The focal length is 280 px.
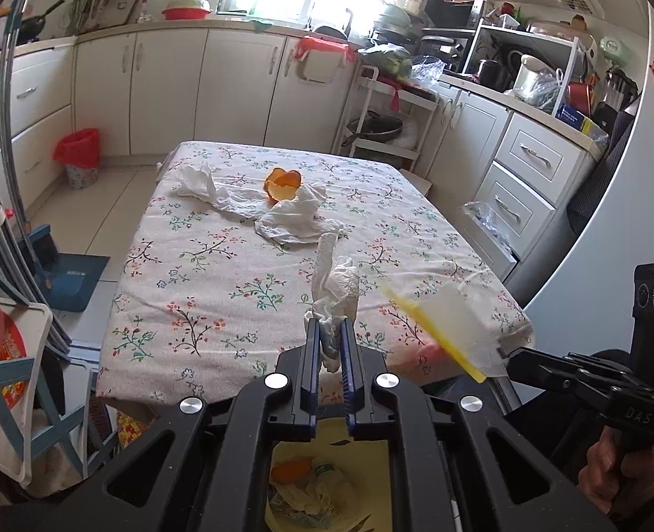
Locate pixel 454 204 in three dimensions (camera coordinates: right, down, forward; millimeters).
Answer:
(541, -256, 1060)

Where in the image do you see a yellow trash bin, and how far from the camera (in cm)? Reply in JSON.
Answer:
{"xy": [328, 495], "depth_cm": 38.9}

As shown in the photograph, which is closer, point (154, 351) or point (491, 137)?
point (154, 351)

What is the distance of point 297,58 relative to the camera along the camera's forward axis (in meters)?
0.96

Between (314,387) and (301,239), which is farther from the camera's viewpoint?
(301,239)

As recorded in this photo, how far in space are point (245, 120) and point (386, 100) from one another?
68.2 cm

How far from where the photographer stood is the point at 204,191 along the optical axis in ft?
1.12

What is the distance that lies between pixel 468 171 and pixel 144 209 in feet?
4.41

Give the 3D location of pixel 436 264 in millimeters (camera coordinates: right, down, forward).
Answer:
(152, -2, 363)

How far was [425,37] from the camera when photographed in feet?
4.05

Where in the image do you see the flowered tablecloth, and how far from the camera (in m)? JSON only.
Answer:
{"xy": [221, 280], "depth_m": 0.248}

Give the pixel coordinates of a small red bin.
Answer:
(80, 157)

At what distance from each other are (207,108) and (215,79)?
6.00 inches

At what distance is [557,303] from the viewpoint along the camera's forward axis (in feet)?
1.70

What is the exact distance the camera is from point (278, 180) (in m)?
0.39

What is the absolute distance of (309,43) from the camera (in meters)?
0.89

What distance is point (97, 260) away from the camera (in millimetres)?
680

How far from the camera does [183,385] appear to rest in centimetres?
16.2

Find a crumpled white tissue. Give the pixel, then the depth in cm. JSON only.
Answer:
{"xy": [335, 287], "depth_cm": 13.1}

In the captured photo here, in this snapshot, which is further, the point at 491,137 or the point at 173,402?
the point at 491,137

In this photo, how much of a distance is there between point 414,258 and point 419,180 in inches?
36.49
